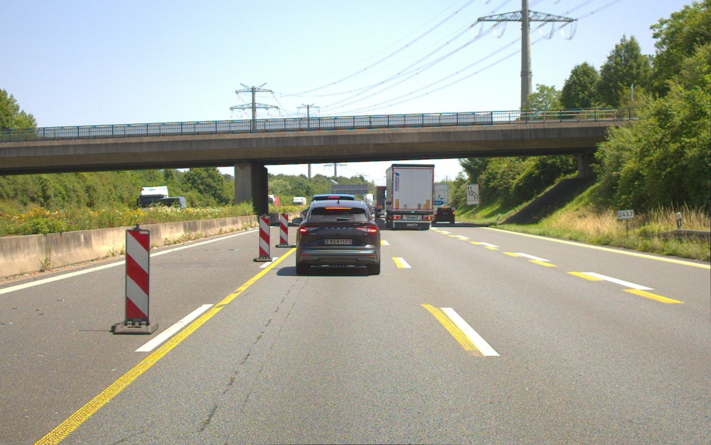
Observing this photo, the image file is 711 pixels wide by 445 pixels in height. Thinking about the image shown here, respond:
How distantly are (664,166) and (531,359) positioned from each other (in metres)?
42.6

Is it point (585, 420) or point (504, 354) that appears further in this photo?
point (504, 354)

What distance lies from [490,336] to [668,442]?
657cm

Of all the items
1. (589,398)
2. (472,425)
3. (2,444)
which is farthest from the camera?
(589,398)

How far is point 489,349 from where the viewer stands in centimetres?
1335

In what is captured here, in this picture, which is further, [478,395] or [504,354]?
[504,354]

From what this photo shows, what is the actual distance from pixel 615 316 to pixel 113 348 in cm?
741

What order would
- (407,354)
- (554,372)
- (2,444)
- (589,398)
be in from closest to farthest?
(2,444), (589,398), (554,372), (407,354)

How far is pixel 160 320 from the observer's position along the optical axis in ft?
48.3

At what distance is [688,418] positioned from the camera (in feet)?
30.0

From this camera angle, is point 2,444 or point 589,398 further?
point 589,398

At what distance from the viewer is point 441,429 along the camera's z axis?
8.66 m

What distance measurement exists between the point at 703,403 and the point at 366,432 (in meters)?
2.98

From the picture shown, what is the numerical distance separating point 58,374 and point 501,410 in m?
4.17

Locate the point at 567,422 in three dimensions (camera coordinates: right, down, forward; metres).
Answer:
(1.48, 1.41, 8.80)

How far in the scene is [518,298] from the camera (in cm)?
2091

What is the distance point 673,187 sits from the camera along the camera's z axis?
177 feet

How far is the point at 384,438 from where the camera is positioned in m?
8.28

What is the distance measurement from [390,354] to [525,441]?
476 cm

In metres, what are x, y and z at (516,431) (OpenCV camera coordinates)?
(1.09, 1.42, 8.49)

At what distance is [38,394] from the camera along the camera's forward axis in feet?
33.2

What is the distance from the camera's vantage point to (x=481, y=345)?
1375 centimetres

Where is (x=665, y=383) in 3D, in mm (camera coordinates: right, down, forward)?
(2693, 1421, 10940)
